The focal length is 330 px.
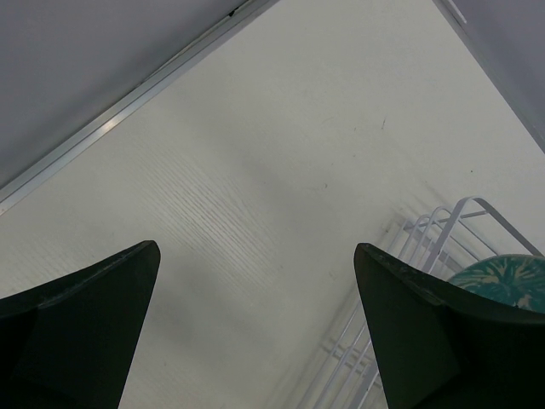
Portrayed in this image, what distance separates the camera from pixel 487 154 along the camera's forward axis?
1.492ft

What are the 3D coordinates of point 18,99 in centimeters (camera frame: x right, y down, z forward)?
(-19.4, -8.6, 25.5)

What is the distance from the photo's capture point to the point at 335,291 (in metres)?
0.37

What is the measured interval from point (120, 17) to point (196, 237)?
201 mm

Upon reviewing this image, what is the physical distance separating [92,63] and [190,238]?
17.9cm

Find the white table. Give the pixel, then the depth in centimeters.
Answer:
(255, 128), 36.1 centimeters

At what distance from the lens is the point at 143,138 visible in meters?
0.33

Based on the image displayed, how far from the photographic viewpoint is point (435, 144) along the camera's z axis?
43.0 centimetres

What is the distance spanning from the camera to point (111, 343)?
4.20 inches

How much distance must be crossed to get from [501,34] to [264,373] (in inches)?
21.11

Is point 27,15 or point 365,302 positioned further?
point 27,15

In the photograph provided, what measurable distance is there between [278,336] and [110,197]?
0.719ft

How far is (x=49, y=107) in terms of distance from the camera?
29.2 centimetres

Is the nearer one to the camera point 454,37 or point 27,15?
point 27,15

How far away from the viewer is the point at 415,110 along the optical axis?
42.6 centimetres

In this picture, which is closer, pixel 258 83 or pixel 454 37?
pixel 258 83

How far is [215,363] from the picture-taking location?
1.073 feet

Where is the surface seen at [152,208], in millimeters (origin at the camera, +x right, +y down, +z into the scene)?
(-113, -1, 324)
